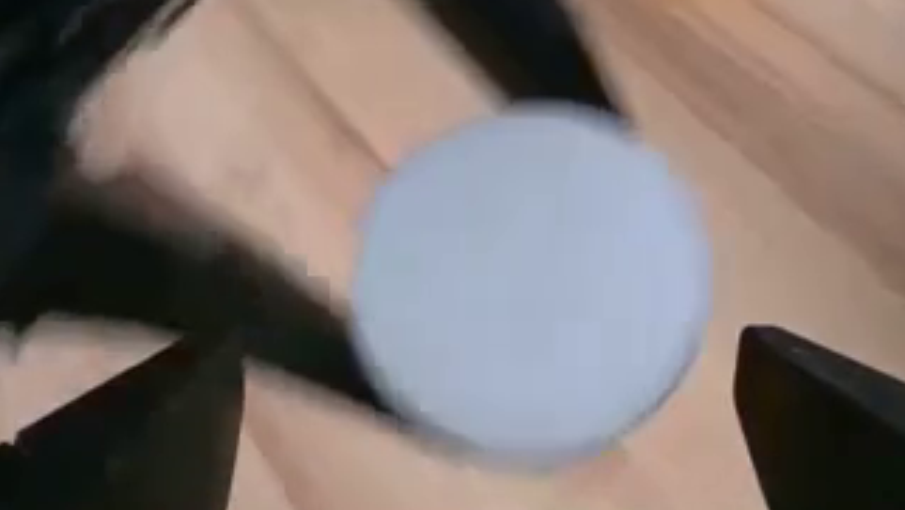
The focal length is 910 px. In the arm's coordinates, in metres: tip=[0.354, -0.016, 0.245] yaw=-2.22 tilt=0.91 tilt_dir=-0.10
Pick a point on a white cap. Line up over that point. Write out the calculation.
White cap: at (528, 285)
Going straight down, the gripper lands at: (508, 361)
Offset right in the image ~ 0.003 m
Offset up in the image ~ 0.010 m
Image right, in the arm's axes = (cos(yaw), sin(yaw)) = (cos(-2.22), sin(-2.22)) = (-0.605, -0.797)
Image up, in the arm's axes = (-sin(yaw), cos(yaw)) = (0.797, -0.605)
Move = offset right * image right + offset up * image up = 0.003 * (-0.605, -0.797) + 0.010 * (0.797, -0.605) = (0.006, -0.008) m
Goal = tip + move = (0.354, -0.016) + (0.006, -0.008) = (0.360, -0.024) m
Length of the move = sqrt(0.006**2 + (-0.008)**2) = 0.010 m
Lined up before the move (within 0.02 m)? 0.010 < 0.02, so yes
